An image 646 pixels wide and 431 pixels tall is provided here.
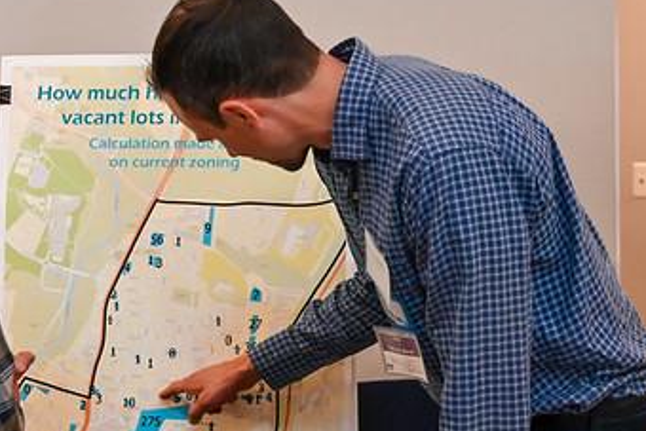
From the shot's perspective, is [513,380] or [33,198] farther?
[33,198]

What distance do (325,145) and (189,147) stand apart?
0.90m

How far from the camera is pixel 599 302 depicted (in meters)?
1.57

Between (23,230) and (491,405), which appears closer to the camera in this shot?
(491,405)

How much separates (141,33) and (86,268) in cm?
74

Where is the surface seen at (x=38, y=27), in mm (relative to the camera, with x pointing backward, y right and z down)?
(-3038, -646, -429)

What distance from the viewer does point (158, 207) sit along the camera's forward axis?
2478 mm

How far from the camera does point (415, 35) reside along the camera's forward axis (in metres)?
2.92

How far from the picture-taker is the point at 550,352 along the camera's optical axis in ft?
5.07

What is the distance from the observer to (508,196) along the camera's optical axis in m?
1.45

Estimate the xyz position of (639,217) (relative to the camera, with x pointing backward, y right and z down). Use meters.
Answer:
(-5.10, 1.16, 0.01)

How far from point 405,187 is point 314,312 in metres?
0.72

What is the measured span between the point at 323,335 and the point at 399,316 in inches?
20.8

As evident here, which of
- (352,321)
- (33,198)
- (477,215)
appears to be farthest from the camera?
(33,198)

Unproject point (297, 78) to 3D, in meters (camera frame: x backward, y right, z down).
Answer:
(-1.60, -0.03, -0.16)

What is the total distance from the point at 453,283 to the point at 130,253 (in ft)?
3.68

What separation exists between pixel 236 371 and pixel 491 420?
2.96 ft

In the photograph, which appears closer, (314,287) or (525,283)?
(525,283)

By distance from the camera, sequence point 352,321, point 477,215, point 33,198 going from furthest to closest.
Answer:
point 33,198 > point 352,321 > point 477,215

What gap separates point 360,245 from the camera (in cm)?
175

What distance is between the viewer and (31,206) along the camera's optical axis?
250 cm

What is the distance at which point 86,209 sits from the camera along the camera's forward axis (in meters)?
2.49

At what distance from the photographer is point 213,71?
1603 mm
